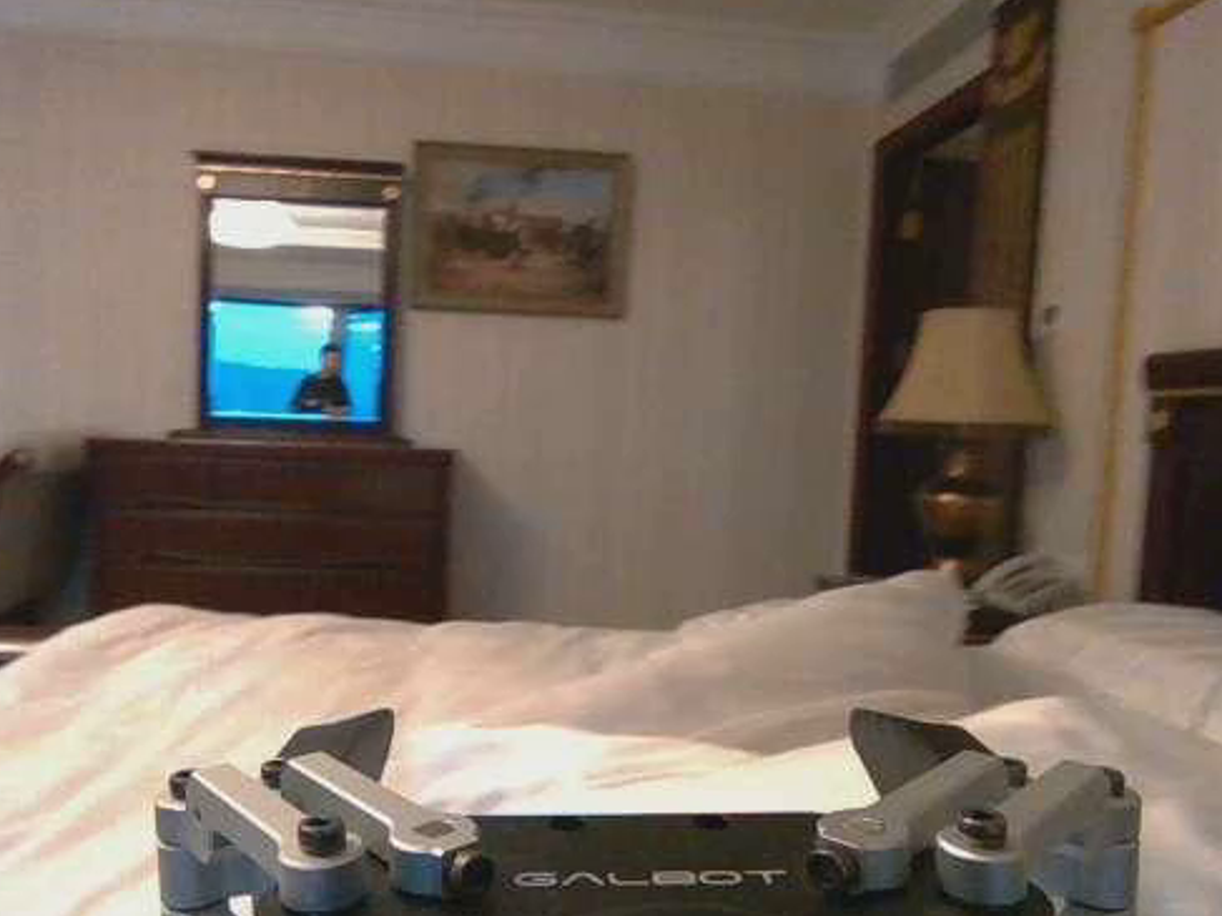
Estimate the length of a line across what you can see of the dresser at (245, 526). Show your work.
Actual size ≈ 108.8 cm
Endpoints: (94, 522), (445, 533)
Size in pixels = √((445 − 94)² + (533 − 522)²) = 351 px
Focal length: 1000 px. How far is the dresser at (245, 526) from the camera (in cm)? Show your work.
Distance = focal length × actual size ÷ size in pixels = 1000 × 108.8 ÷ 351 = 310.0 cm
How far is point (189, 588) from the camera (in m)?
3.123
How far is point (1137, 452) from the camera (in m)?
2.227
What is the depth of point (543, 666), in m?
1.501
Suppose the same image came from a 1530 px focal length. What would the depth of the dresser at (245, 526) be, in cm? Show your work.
Distance = focal length × actual size ÷ size in pixels = 1530 × 108.8 ÷ 351 = 474.3 cm
